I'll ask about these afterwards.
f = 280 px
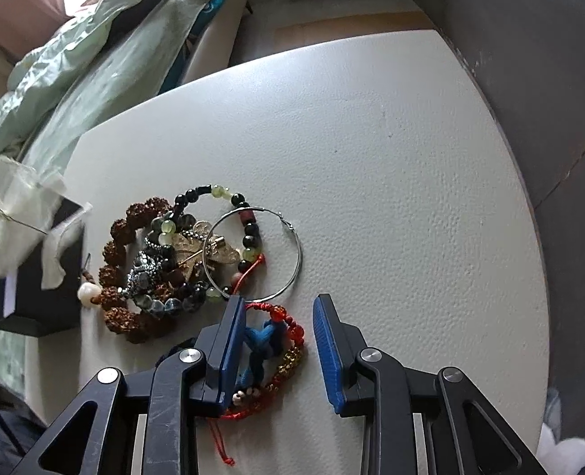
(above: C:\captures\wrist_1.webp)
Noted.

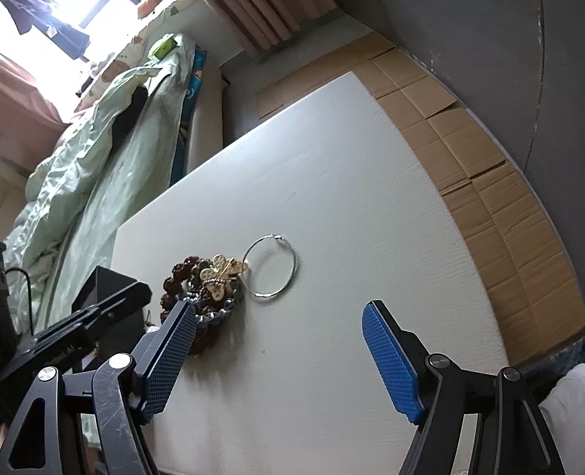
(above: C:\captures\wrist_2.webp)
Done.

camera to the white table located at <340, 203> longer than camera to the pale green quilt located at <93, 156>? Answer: No.
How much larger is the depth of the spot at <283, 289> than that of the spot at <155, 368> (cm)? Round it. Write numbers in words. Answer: Thirteen centimetres.
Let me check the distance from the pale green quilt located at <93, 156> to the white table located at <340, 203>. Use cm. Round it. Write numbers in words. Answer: Seventy-seven centimetres.
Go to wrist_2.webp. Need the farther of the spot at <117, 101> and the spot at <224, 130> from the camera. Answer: The spot at <224, 130>.
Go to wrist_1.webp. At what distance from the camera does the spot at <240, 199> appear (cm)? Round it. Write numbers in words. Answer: Sixteen centimetres.
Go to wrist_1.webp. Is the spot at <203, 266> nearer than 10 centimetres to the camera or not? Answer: No.
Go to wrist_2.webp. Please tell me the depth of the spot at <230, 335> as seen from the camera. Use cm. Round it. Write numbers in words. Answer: Twenty-one centimetres.
